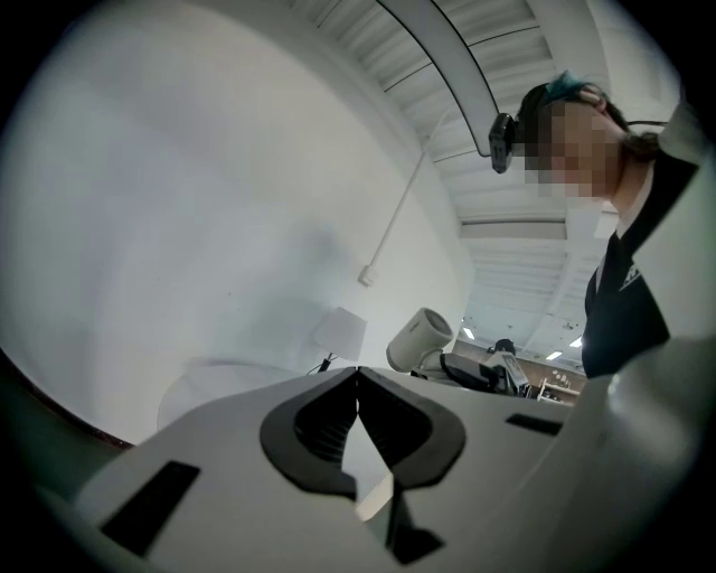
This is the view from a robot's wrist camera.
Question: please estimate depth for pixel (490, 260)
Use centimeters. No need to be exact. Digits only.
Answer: 196

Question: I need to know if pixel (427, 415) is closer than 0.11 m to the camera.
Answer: Yes

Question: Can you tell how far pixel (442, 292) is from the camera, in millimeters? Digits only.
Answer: 1575

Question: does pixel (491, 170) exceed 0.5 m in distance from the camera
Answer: Yes

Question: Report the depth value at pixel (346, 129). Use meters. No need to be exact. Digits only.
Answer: 0.73

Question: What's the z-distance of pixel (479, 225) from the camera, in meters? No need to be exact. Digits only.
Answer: 1.64

